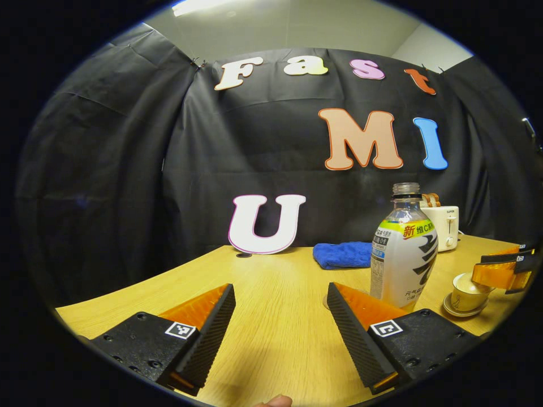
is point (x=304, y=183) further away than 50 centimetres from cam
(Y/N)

Y

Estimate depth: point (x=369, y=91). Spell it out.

Sixty-nine centimetres

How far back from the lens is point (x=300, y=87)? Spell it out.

Seventy-six centimetres

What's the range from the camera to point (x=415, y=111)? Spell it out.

Sixty-two centimetres

